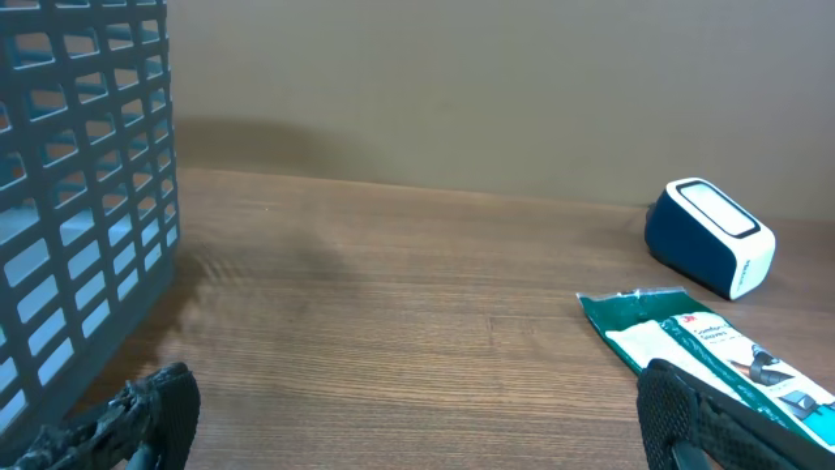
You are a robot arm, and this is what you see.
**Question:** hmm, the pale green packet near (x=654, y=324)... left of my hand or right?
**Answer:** right

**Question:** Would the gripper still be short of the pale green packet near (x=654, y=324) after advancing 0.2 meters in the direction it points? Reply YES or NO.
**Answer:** YES

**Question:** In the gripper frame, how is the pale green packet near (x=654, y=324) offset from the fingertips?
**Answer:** 0.212 meters right, 0.166 meters down, 0.236 meters forward

